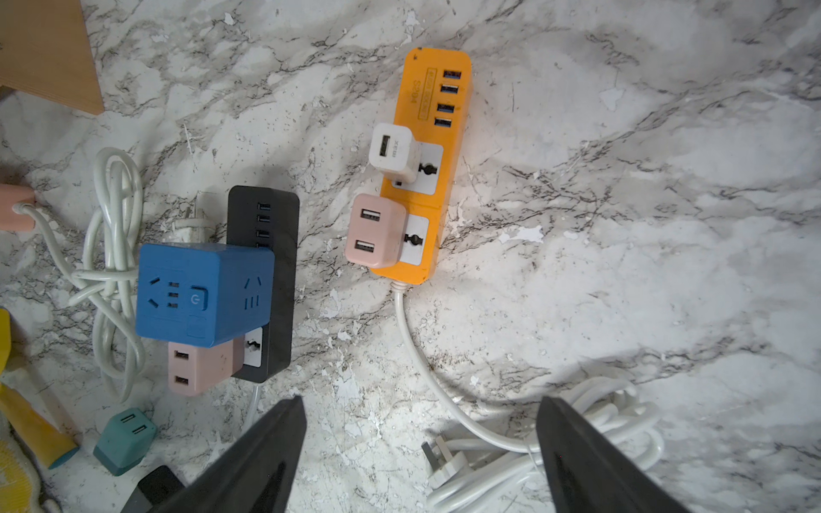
sideways + vertical offset from gripper axis to the white plug located at <394, 155>
(Unit: centimeters) Answer in a sentence.
=> Aiming the tool tip at the white plug located at <394, 155> without moving forward requires 1.2 cm left and 5.9 cm up.
left or right to line up w/ the blue socket block located at <203, 287>? Answer in a sentence.
=> In this image, the blue socket block located at <203, 287> sits on the gripper's left.
